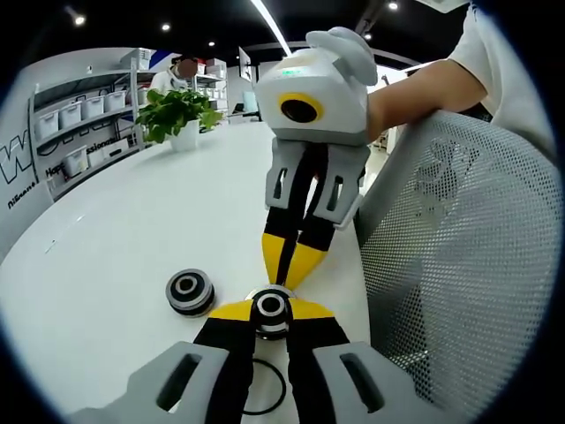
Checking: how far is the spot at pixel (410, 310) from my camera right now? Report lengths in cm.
11.9 cm
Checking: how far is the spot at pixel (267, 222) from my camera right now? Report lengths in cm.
15.3 cm
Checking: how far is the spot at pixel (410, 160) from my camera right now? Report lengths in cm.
18.2 cm
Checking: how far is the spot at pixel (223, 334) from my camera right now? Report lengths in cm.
6.9 cm
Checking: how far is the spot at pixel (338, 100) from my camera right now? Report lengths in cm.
8.7 cm
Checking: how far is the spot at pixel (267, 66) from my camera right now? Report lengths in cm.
441.2 cm
